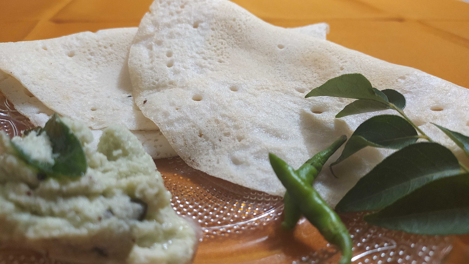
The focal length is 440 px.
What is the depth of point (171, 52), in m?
0.251
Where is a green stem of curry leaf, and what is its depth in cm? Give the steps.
Position in the image: (411, 122)
Edge pixels: (389, 103), (433, 141)
Span in pixels = √((433 − 389)² + (141 − 103)²) = 58 px
Physical span ≈ 2.4 cm
Depth = focal length × physical span ÷ span in pixels = 440 × 2.4 ÷ 58 = 18.2 cm
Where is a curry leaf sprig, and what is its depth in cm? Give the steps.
Position in the image: (60, 151)
Edge pixels: (26, 130), (85, 171)
Span in pixels = √((85 − 26)² + (171 − 130)²) = 72 px
Physical span ≈ 2.6 cm
Depth = focal length × physical span ÷ span in pixels = 440 × 2.6 ÷ 72 = 15.9 cm
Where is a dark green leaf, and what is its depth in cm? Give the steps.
Position in the image: (399, 176)
Edge pixels: (336, 208), (452, 152)
Span in pixels = √((452 − 336)² + (208 − 152)²) = 129 px
Physical span ≈ 4.8 cm
Depth = focal length × physical span ÷ span in pixels = 440 × 4.8 ÷ 129 = 16.4 cm
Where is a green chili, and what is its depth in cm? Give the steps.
Position in the image: (308, 179)
Edge pixels: (282, 225), (344, 135)
Span in pixels = √((344 − 282)² + (225 − 135)²) = 109 px
Physical span ≈ 4.5 cm
Depth = focal length × physical span ÷ span in pixels = 440 × 4.5 ÷ 109 = 18.2 cm
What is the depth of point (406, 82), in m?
0.218
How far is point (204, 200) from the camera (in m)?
0.194
